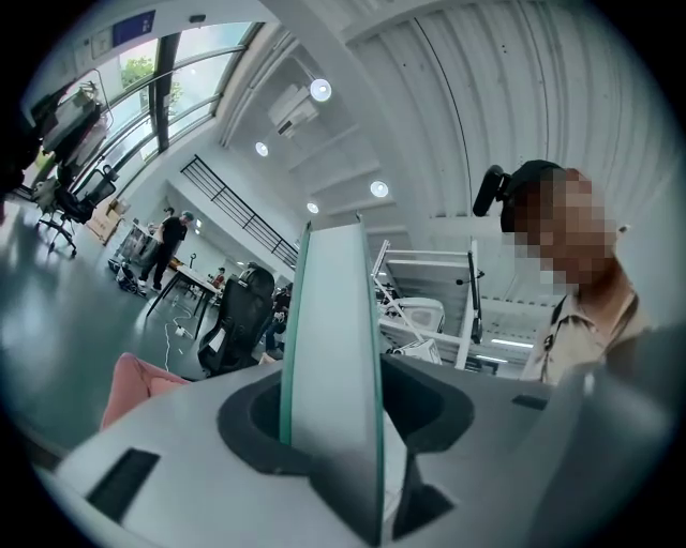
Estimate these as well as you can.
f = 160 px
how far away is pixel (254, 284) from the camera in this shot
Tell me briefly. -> Its depth is about 1.07 m.
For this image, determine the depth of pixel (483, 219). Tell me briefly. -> Looks like 1.40 m.
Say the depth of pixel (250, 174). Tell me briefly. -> Approximately 5.29 m.
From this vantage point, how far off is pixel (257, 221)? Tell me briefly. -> It's about 5.87 m away.
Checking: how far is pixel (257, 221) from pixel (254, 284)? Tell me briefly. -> Roughly 5.98 m in a straight line.
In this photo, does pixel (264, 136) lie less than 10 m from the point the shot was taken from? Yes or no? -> Yes.
